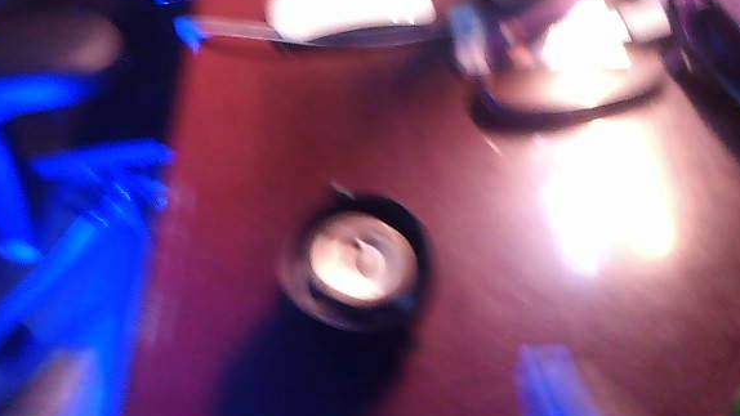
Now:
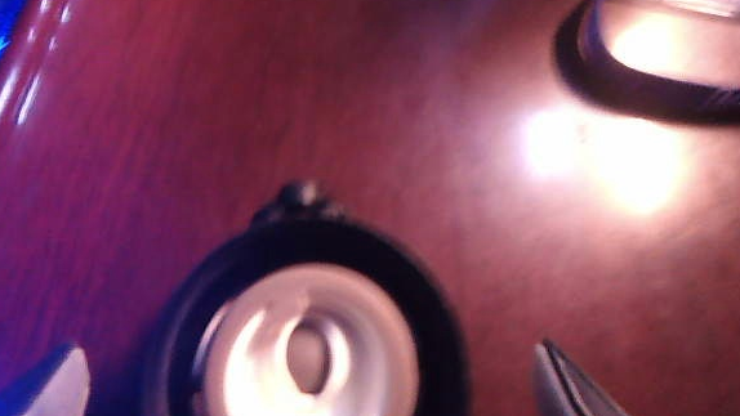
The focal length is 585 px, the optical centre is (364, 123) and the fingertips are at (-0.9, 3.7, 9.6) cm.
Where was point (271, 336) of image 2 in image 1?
[345, 252]
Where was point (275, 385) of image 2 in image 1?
[352, 272]
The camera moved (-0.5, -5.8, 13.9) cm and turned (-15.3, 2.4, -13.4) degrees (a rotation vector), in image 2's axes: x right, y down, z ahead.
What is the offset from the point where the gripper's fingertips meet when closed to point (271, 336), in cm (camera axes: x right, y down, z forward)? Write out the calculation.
Match in image 1: (345, 252)
Lens distortion: small
With the camera's turn undone = (345, 252) rotated by (15.3, -2.4, 13.4) degrees = (310, 85)
Disparity in y = 85 − 336 = -251 px
Pixels from centre = 85 − 123 = -38 px
Depth = (focal length × move down − pixels from centre × move ahead) ÷ disparity = (585 × (-5.8) − (-38) × 13.9) ÷ (-251) = (-3393 − (-528.2)) ÷ (-251) = -2864.8 ÷ (-251) = 11.4 cm
Right of the camera = (x − centre x) × depth ÷ focal length = (271 − 364) × 11.4 ÷ 585 = -1.8 cm
Down from the camera = (y − centre y) × depth ÷ focal length = (336 − 123) × 11.4 ÷ 585 = 4.2 cm
Offset = (right, down, depth) − fingertips = (-1.8, 4.2, 11.4) − (-0.9, 3.7, 9.6) = (-0.9, 0.5, 1.8) cm
Between the fingers? maybe
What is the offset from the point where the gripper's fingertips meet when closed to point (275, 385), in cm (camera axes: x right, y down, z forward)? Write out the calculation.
Match in image 1: (352, 272)
Lens distortion: small
With the camera's turn undone = (352, 272) rotated by (15.3, -2.4, 13.4) degrees = (313, 105)
Disparity in y = 105 − 385 = -280 px
Pixels from centre = 105 − 123 = -18 px
Depth = (focal length × move down − pixels from centre × move ahead) ÷ disparity = (585 × (-5.8) − (-18) × 13.9) ÷ (-280) = (-3393 − (-250.2)) ÷ (-280) = -3142.8 ÷ (-280) = 11.2 cm
Right of the camera = (x − centre x) × depth ÷ focal length = (275 − 364) × 11.2 ÷ 585 = -1.7 cm
Down from the camera = (y − centre y) × depth ÷ focal length = (385 − 123) × 11.2 ÷ 585 = 5.0 cm
Offset = (right, down, depth) − fingertips = (-1.7, 5.0, 11.2) − (-0.9, 3.7, 9.6) = (-0.8, 1.3, 1.6) cm
Between the fingers? no
